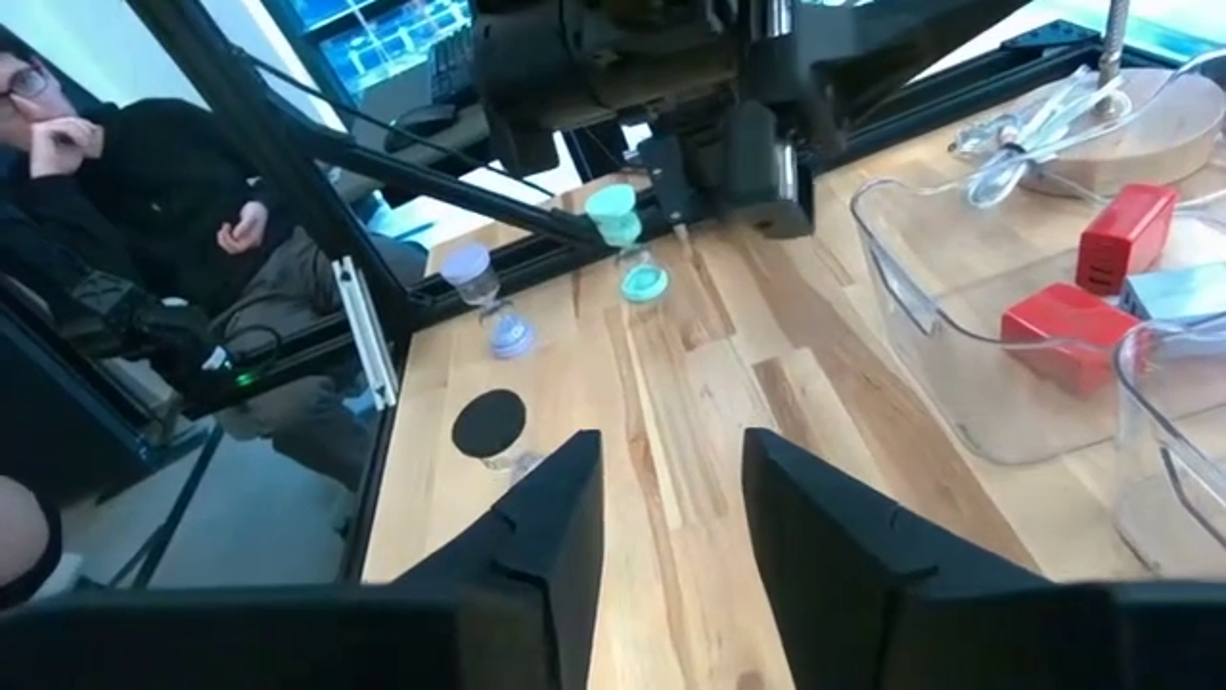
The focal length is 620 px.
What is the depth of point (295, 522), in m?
1.751
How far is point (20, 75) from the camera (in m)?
1.047
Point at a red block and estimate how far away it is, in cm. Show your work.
Pixel: (1062, 313)
Edge pixels: (1042, 374), (1086, 291)
Span in pixels = sqrt((1086 - 1042)^2 + (374 - 291)^2) = 94 px
Physical span ≈ 5.7 cm
Distance from the camera = focal length * physical span / span in pixels = 620 * 5.7 / 94 = 37.6 cm
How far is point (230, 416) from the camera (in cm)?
133.2
